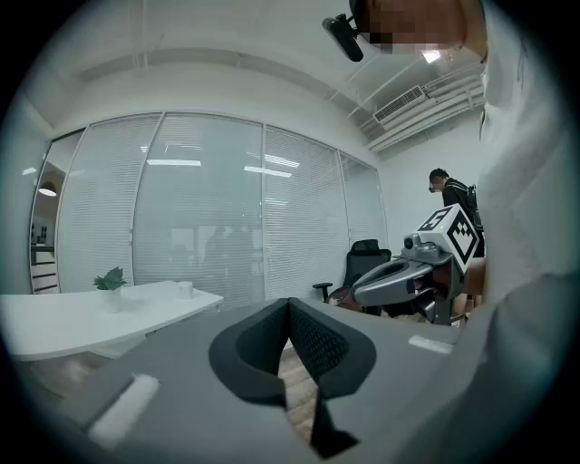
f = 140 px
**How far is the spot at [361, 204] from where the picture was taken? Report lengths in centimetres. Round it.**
186 centimetres from the camera.

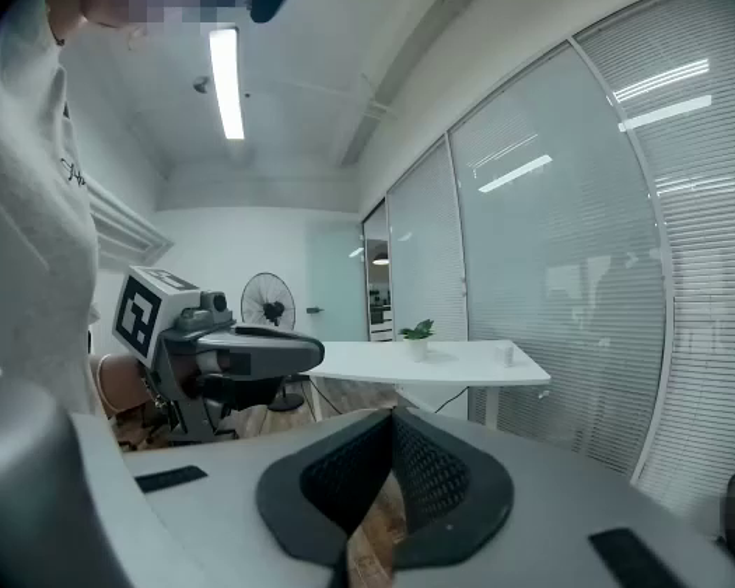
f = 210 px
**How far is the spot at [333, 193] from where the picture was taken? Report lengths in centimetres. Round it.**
313 centimetres from the camera.

